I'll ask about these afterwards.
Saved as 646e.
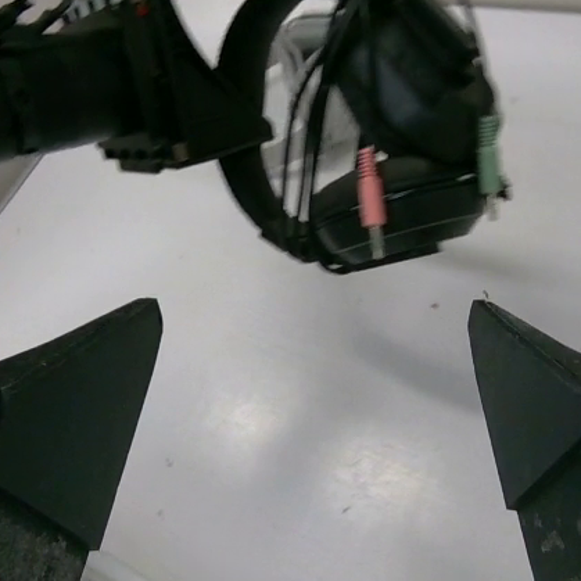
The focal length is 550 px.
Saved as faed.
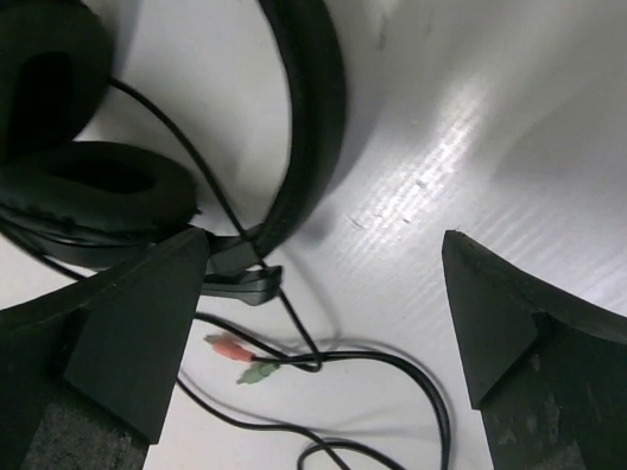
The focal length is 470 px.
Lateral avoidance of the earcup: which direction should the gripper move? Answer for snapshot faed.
right
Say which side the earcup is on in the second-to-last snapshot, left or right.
right
